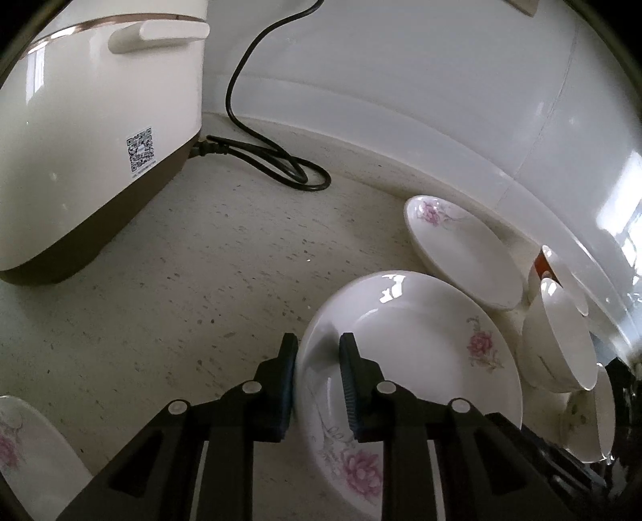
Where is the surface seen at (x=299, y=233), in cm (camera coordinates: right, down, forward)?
(-1.4, -3.1, 18.9)

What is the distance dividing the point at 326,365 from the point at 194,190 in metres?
0.18

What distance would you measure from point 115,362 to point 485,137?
0.37 meters

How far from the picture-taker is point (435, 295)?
0.15m

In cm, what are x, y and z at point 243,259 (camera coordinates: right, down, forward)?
(-4.9, -1.0, 16.0)

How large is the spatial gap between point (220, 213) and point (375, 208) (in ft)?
0.49

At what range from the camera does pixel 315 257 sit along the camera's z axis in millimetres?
177

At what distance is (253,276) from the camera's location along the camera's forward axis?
15.3 centimetres

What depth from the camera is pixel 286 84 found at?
216 mm

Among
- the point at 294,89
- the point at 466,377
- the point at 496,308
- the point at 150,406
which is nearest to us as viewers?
the point at 150,406

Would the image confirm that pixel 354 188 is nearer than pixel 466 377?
No

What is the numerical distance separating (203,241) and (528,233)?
1.297ft

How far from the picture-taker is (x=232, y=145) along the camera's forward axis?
224 mm

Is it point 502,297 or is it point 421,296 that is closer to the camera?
point 421,296

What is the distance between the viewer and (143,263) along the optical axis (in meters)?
0.14

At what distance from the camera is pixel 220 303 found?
0.14 metres

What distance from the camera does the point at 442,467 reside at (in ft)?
0.17

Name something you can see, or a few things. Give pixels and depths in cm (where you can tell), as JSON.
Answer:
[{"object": "white floral plate", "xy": [417, 361], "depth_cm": 13.5}, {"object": "cream rice cooker", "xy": [88, 120]}, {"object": "counter", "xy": [201, 261], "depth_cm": 15.1}]
